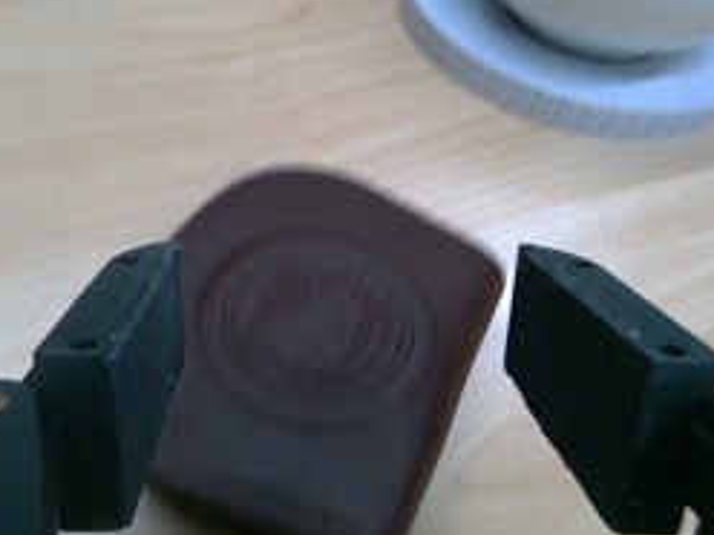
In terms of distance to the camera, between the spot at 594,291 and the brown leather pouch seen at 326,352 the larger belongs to the brown leather pouch seen at 326,352.
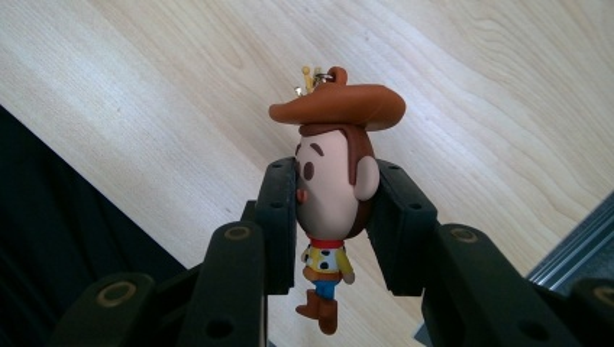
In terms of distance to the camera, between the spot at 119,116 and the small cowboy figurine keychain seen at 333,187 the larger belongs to the spot at 119,116.
